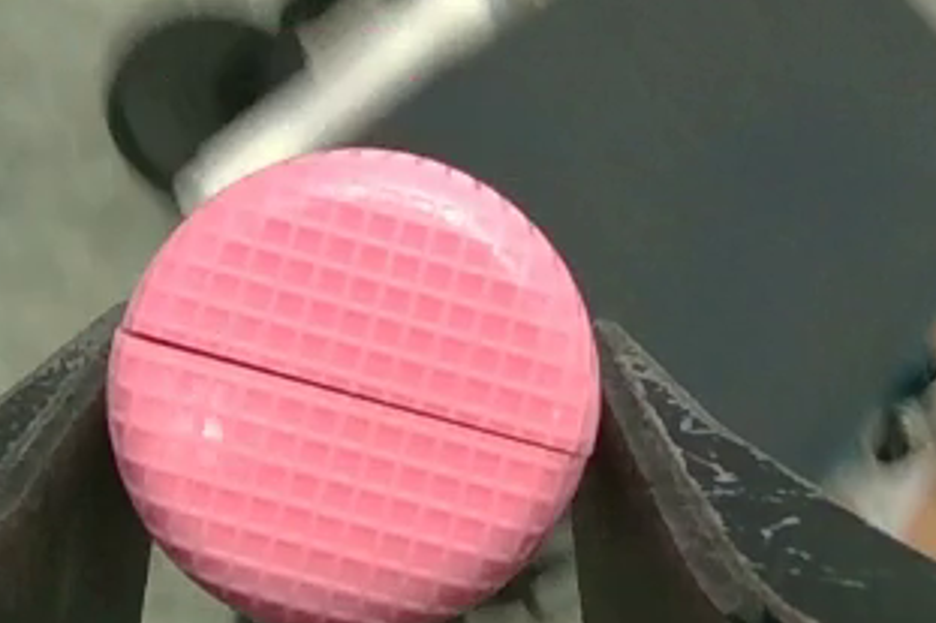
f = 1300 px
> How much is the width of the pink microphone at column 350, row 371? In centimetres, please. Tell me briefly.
Roughly 4.0 cm.
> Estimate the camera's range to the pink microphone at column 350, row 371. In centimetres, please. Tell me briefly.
About 10.9 cm from the camera.
